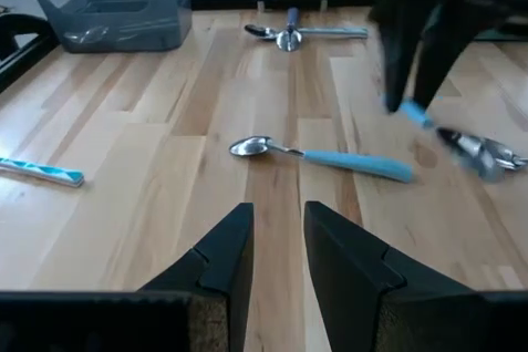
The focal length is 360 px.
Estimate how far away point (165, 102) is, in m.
0.407
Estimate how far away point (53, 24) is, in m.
0.504
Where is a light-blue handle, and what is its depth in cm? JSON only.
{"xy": [389, 168], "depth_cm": 29.0}
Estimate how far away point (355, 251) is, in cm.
7.3
